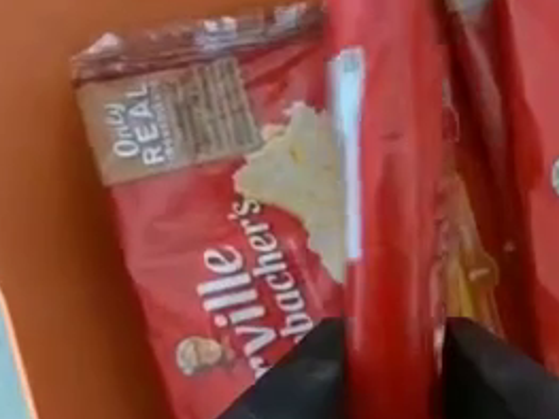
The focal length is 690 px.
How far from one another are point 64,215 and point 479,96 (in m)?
0.113

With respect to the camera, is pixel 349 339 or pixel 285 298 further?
pixel 285 298

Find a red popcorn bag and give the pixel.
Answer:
(383,141)

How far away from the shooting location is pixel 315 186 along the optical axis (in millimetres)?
168

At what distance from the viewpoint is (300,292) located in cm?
16.8

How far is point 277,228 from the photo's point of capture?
0.169m

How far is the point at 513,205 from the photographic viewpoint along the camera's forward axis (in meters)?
0.163

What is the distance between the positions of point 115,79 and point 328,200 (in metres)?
0.060

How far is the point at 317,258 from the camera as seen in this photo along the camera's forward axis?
0.551ft

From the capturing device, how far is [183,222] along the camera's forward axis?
170mm

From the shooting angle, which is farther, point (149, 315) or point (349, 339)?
point (149, 315)

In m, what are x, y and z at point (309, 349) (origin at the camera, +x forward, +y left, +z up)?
(0.089, -0.004, -0.018)

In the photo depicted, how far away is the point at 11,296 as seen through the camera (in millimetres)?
173

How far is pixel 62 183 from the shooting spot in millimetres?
190

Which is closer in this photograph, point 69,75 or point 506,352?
point 506,352

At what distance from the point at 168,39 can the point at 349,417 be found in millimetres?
116

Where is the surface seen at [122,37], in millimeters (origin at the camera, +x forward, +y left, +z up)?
(176, 38, 43)

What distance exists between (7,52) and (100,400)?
9.1 cm
